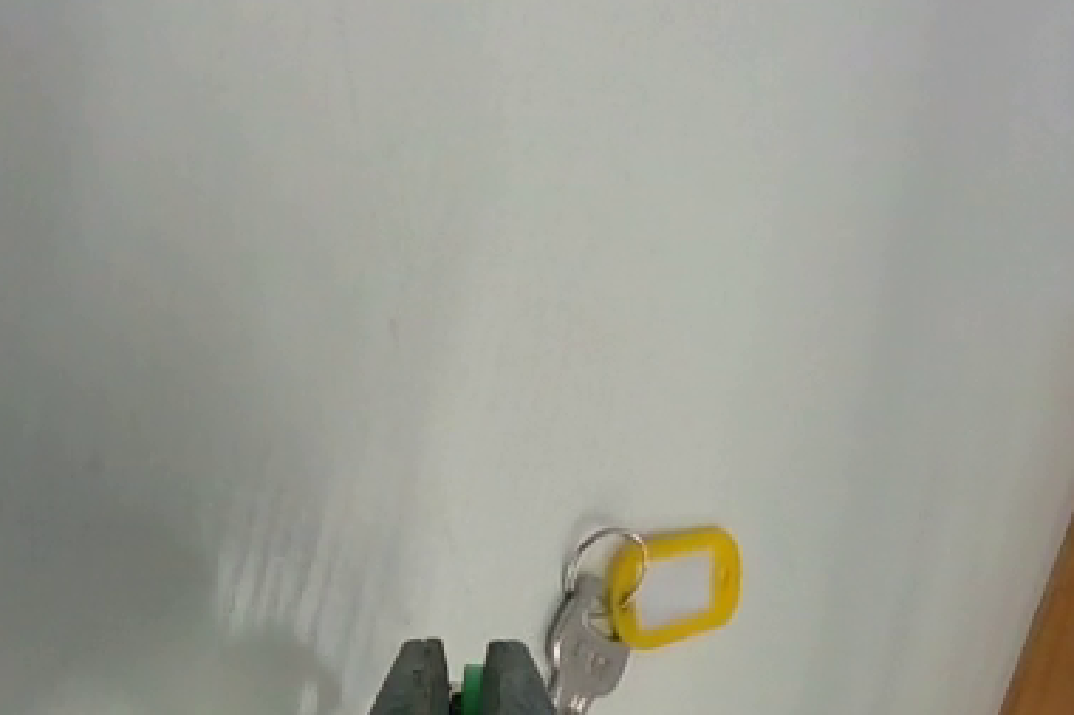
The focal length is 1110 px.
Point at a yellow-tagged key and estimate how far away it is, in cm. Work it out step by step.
Pixel: (671, 586)
Edges: (667, 536), (683, 640)
Size in the image = √((683 - 667)² + (640 - 536)²) = 105 px
True size ≈ 2.4 cm
Distance = focal length × true size / size in the image = 1110 × 2.4 / 105 = 25.4 cm
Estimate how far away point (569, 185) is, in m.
0.198
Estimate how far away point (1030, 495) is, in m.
0.390
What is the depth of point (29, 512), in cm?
13.7
